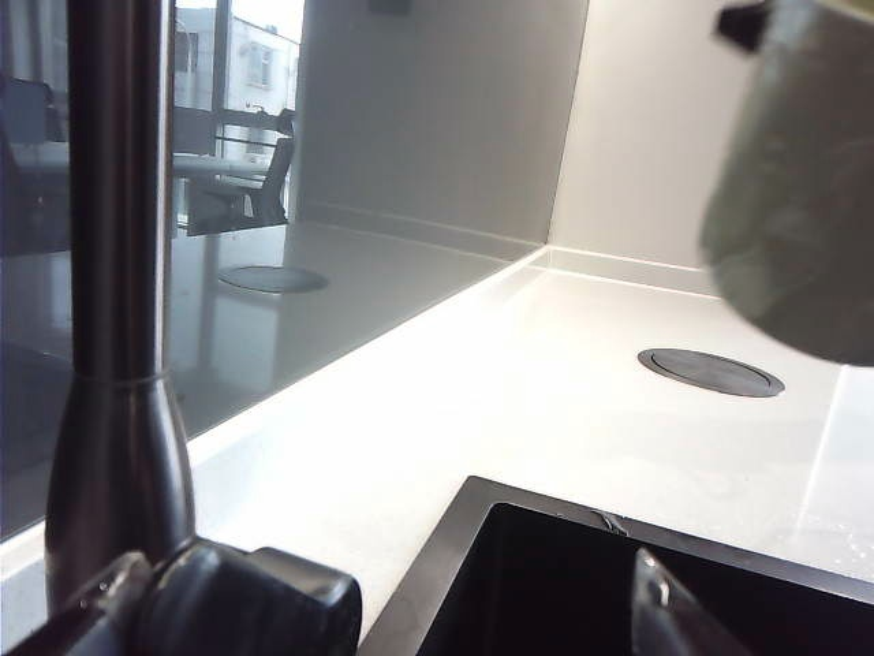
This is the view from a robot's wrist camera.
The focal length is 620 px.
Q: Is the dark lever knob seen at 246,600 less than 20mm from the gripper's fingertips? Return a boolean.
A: false
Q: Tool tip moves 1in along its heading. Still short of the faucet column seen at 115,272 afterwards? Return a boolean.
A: true
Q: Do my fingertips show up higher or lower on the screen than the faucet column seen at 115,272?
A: lower
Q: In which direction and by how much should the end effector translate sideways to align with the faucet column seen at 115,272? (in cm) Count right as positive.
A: -7.7
